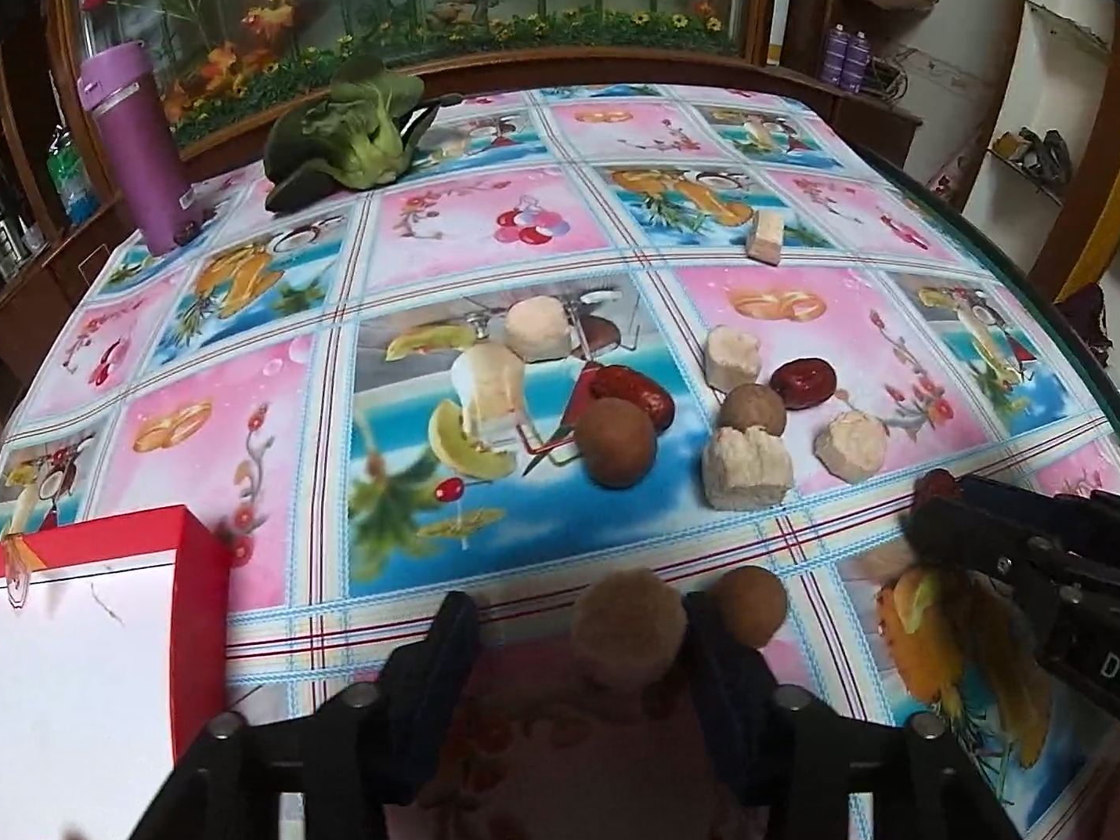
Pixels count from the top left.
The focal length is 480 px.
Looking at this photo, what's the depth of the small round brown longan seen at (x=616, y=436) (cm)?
The z-distance from the camera to the small round brown longan seen at (x=616, y=436) is 13.2cm.
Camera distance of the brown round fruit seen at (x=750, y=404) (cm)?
Measured from the camera, the brown round fruit seen at (x=750, y=404) is 14.0cm away.
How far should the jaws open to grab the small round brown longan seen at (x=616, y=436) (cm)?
The estimated width of the small round brown longan seen at (x=616, y=436) is 2.3cm.
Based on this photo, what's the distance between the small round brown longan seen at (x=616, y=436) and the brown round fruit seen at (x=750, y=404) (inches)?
The direct distance between the small round brown longan seen at (x=616, y=436) and the brown round fruit seen at (x=750, y=404) works out to 1.8in.
